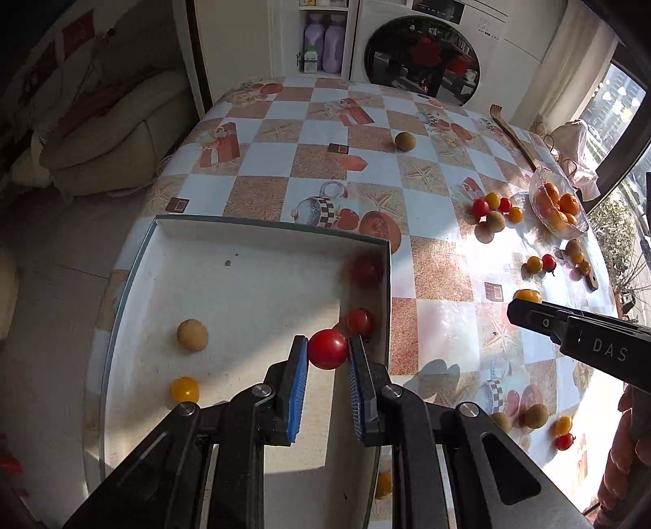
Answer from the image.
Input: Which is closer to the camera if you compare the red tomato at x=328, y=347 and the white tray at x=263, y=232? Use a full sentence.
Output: Looking at the red tomato at x=328, y=347 and the white tray at x=263, y=232, what sits nearer the lens is the red tomato.
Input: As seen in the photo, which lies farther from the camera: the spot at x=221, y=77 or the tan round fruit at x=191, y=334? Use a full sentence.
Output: Of the two, the spot at x=221, y=77 and the tan round fruit at x=191, y=334, the farther is the spot at x=221, y=77.
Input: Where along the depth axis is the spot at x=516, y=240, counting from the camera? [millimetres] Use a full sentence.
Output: From the lens, the spot at x=516, y=240 is about 250 mm away.
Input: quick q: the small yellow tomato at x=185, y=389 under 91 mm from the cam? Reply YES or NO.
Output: NO.
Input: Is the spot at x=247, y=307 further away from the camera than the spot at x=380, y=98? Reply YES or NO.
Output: NO.
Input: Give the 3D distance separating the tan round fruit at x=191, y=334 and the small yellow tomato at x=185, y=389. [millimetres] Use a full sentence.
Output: The actual distance between the tan round fruit at x=191, y=334 and the small yellow tomato at x=185, y=389 is close to 41 mm.
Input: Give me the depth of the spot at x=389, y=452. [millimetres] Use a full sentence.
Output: From the look of it, the spot at x=389, y=452 is 156 mm from the camera.
